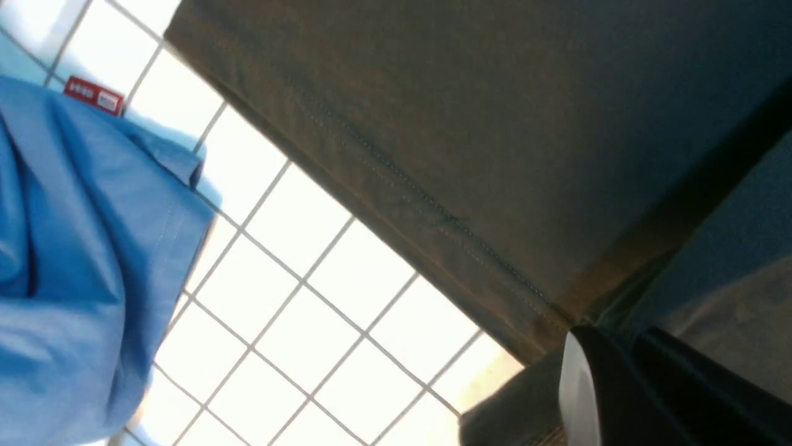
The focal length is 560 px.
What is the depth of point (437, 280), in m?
0.246
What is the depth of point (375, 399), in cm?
27.0
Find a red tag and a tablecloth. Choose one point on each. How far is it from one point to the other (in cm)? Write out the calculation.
Red tag: at (92, 96), depth ≈ 26.3 cm
Tablecloth: at (297, 334), depth ≈ 27.1 cm
Difference across the image ≈ 14.8 cm
Depth difference = 27.1 − 26.3 = 0.8 cm
Straight-line distance = √(difference across the image² + depth difference²) = √(14.8² + 0.8²) = 14.8 cm
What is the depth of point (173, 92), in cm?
25.5
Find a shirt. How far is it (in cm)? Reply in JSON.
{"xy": [464, 124], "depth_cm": 22.5}
